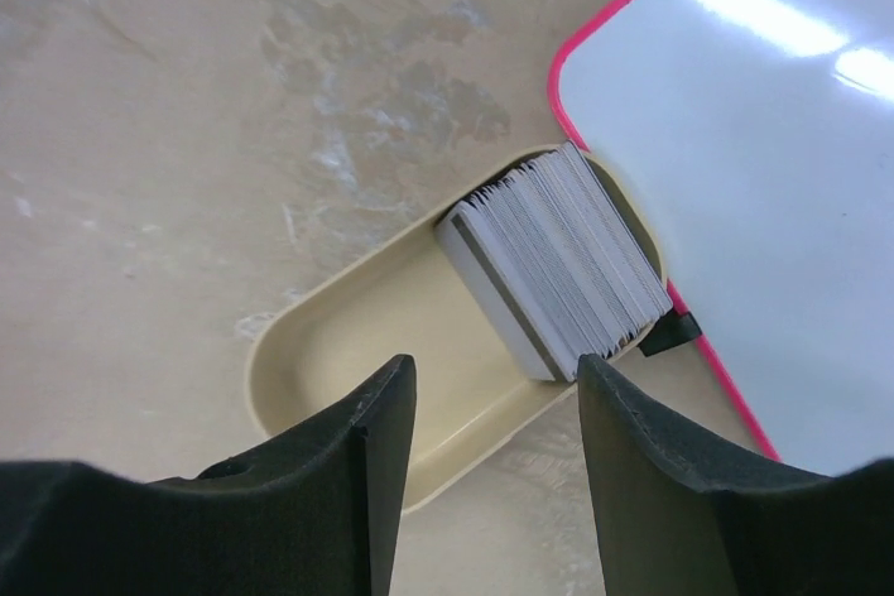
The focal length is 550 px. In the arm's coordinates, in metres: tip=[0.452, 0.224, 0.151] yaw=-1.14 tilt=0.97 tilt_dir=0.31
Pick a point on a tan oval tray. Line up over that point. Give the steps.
Tan oval tray: pixel (395, 306)
Going straight down, the gripper lands at: (453, 353)
Offset right in the picture: about -0.028 m
Offset up in the picture: about 0.023 m
Picture right, in the arm's axes = (cos(yaw), sin(yaw)) = (cos(-1.14), sin(-1.14)) = (0.418, -0.909)
Picture up, in the arm's axes = (-sin(yaw), cos(yaw)) = (0.909, 0.418)
Move = offset right * picture right + offset up * picture up = -0.028 * (0.418, -0.909) + 0.023 * (0.909, 0.418) = (0.009, 0.035) m
Goal = tip + move = (0.452, 0.224) + (0.009, 0.035) = (0.461, 0.259) m
Distance to move = sqrt(0.009^2 + 0.035^2) = 0.036 m
Lined up before moving (within 0.02 m)? 0.036 >= 0.02, so no
